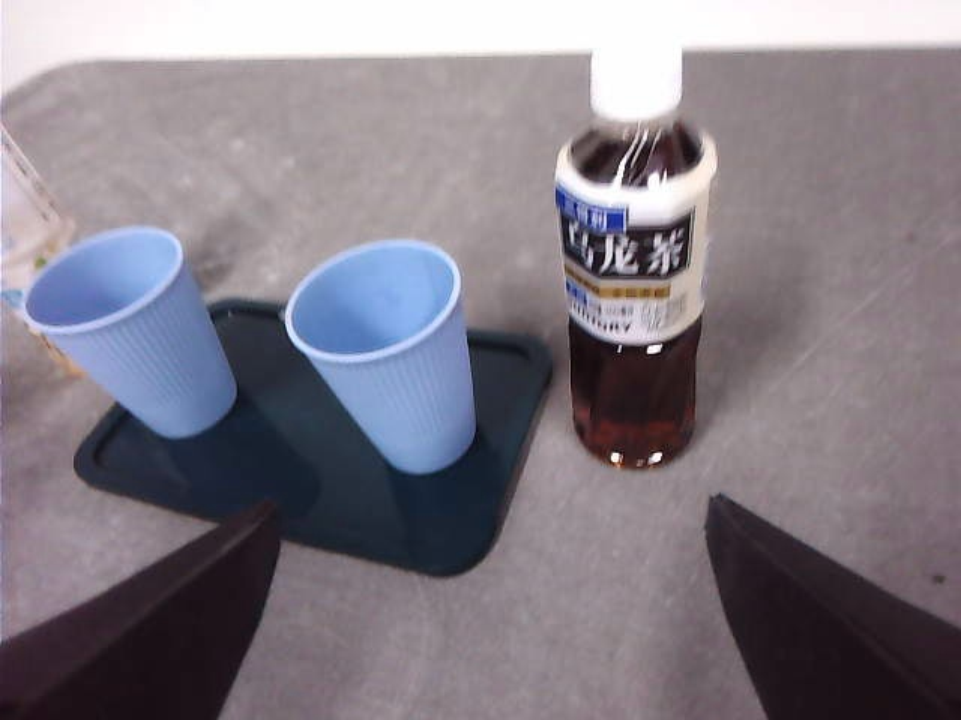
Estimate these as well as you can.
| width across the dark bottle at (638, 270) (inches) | 2.2 |
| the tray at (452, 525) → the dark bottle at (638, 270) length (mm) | 167 |
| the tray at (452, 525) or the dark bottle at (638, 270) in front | dark bottle |
